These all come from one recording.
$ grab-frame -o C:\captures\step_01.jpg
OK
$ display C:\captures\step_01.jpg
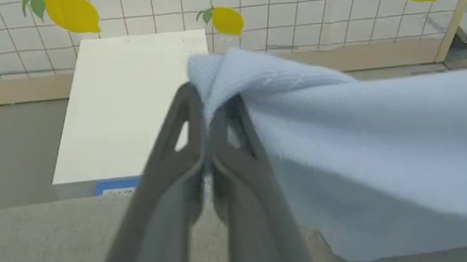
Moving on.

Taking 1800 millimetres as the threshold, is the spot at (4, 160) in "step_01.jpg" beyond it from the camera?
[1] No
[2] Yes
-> 1
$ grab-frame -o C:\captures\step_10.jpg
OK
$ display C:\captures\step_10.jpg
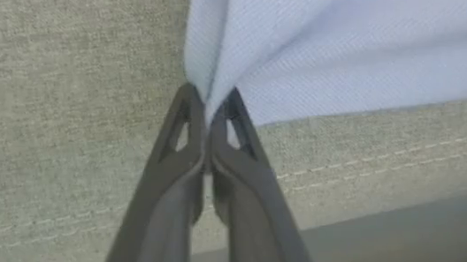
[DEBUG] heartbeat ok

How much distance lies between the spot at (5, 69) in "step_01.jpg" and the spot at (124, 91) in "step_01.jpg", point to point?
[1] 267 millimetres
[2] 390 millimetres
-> 1
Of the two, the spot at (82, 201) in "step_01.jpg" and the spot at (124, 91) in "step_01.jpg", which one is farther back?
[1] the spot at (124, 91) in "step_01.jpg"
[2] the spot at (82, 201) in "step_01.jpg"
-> 1
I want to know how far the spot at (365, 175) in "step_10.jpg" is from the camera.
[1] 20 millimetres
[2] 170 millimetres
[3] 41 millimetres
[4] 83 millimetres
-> 2
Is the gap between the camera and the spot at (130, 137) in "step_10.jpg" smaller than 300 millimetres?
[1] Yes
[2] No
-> 1
